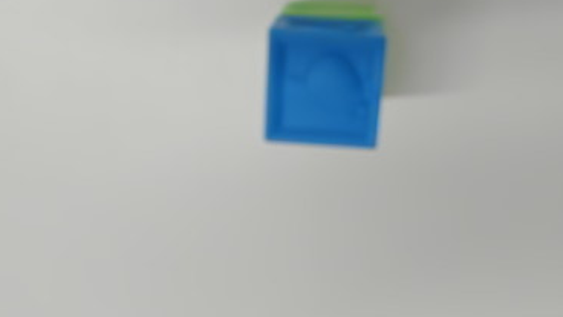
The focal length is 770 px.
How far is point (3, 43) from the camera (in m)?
0.462
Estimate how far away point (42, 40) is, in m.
0.461
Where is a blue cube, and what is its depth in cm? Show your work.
Pixel: (325, 62)
Endpoints: (269, 78), (382, 84)
Apparent size = √((382 - 269)² + (84 - 78)²) = 113 px
Actual size ≈ 5.3 cm
Distance = focal length · actual size / apparent size = 770 · 5.3 / 113 = 36.1 cm
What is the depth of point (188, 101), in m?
0.470
